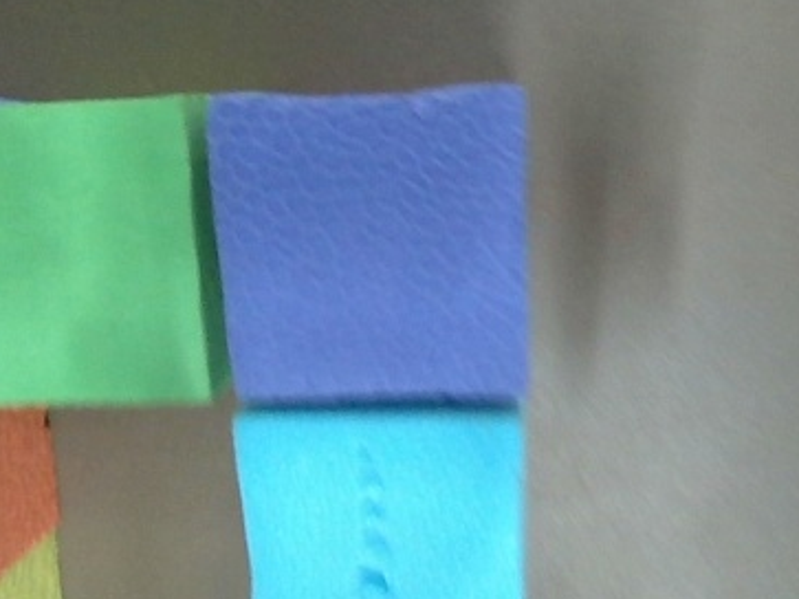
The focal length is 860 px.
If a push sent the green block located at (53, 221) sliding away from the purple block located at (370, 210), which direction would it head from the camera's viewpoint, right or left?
left
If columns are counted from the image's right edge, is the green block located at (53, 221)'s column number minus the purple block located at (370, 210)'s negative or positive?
positive
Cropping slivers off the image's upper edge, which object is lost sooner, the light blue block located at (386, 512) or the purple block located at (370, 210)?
the purple block
